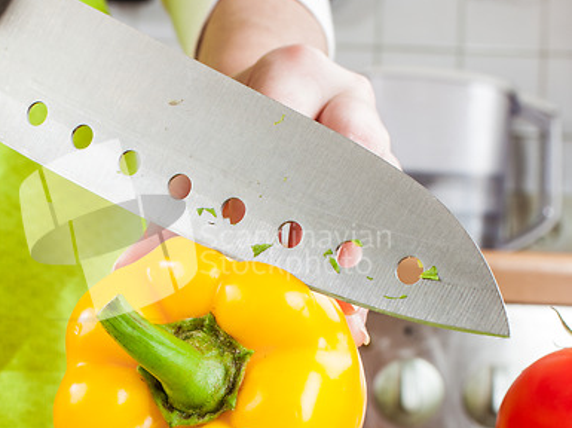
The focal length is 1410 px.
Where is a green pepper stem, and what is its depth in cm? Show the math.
Pixel: (180, 361)
Edge pixels: (103, 308), (235, 400)
Size in the image = sqrt((235 - 103)^2 + (400 - 308)^2) = 161 px
Actual size: about 4.6 cm
Depth = focal length * actual size / size in the image = 1410 * 4.6 / 161 = 40.3 cm
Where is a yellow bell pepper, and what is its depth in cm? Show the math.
Pixel: (202, 364)
Edge pixels: (63, 379), (357, 349)
Size in the image = sqrt((357 - 63)^2 + (379 - 349)^2) = 296 px
Actual size: about 8.7 cm
Depth = focal length * actual size / size in the image = 1410 * 8.7 / 296 = 41.4 cm
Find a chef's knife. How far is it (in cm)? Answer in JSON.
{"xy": [189, 137], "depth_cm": 40.0}
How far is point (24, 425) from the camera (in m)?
0.515
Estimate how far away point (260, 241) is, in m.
0.398
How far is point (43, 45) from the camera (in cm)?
40.5
